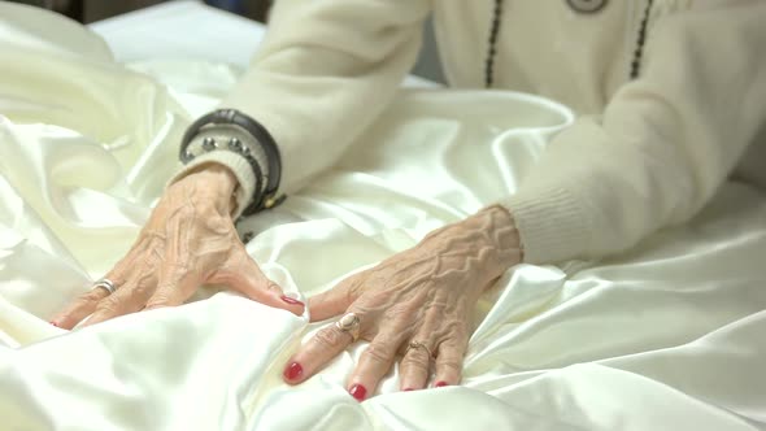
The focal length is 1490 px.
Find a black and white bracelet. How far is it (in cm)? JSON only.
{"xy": [240, 144], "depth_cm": 89.5}
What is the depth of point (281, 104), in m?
0.94
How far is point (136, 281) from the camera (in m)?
0.78
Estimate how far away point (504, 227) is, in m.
0.85
